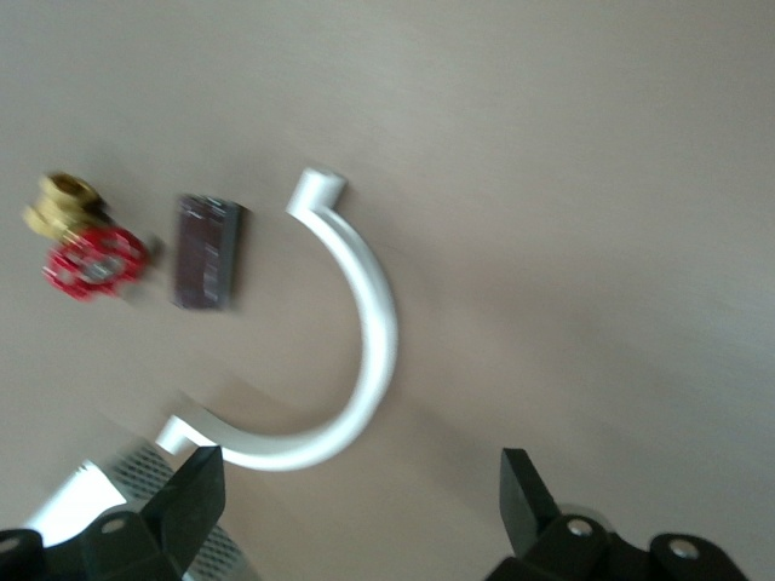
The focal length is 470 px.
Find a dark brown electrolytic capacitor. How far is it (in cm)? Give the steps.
Position in the image: (208, 220)
Edge pixels: (200, 309), (210, 197)
Apparent span = sqrt((210 - 200)^2 + (309 - 197)^2) = 112 px
Real span: about 6.3 cm
Distance = focal length * real span / apparent span = 470 * 6.3 / 112 = 26.4 cm
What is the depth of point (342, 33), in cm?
23.7
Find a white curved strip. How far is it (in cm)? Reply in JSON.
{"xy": [191, 426], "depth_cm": 28.5}
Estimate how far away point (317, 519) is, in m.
0.302
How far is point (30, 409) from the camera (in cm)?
34.5
